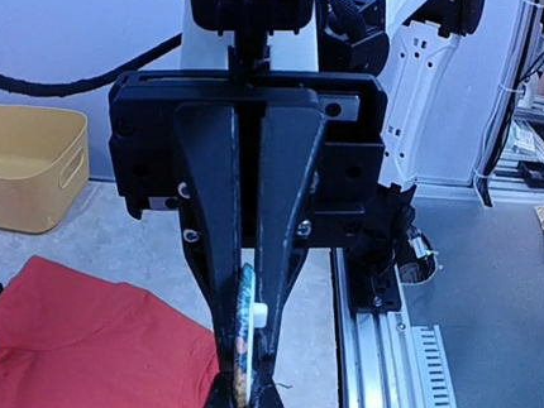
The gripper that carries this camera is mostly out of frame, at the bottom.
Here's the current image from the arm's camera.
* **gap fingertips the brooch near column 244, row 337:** 1.7 centimetres.
